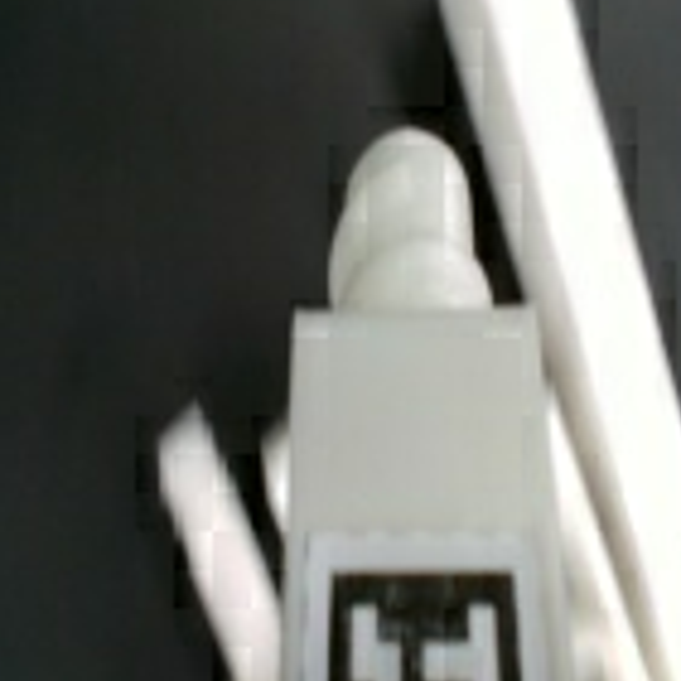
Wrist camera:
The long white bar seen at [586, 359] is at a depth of 0.19 metres.
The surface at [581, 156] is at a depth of 0.19 metres.
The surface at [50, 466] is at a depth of 0.21 metres.
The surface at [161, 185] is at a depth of 0.21 metres.
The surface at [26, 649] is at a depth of 0.21 metres.
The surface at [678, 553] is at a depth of 0.20 metres.
